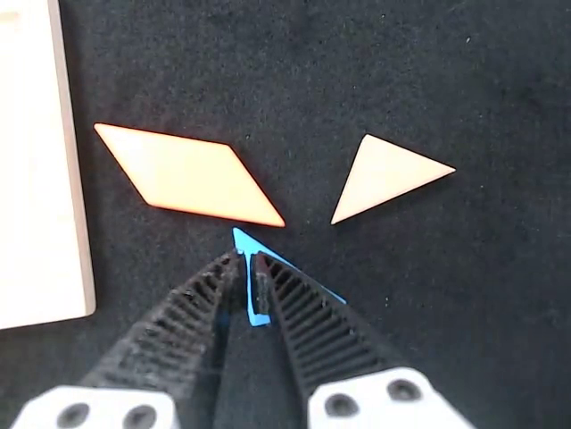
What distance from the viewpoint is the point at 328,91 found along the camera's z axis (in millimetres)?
156

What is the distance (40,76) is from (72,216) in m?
0.05

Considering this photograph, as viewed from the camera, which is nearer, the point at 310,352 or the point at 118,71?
the point at 310,352

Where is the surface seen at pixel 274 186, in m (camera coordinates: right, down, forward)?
(-0.002, -0.008, 0.152)

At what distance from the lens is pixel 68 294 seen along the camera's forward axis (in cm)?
14.5

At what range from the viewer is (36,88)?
0.15m

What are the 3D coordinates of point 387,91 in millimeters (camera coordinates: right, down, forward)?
(41, -45, 156)

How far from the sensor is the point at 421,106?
156 millimetres

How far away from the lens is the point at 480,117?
0.16 meters

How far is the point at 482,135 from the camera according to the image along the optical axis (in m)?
0.16

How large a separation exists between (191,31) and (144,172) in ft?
0.19

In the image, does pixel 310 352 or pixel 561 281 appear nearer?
pixel 310 352

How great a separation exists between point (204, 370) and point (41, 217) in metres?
0.10

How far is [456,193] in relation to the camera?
154 mm

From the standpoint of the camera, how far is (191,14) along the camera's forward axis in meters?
0.16

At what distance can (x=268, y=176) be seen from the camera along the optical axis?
0.15 m

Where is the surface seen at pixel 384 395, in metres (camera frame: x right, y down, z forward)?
(0.020, 0.035, 0.076)

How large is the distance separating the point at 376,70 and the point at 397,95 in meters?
0.01

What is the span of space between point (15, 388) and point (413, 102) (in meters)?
0.18

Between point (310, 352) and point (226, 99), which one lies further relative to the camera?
point (226, 99)

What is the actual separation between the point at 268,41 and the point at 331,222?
0.07m
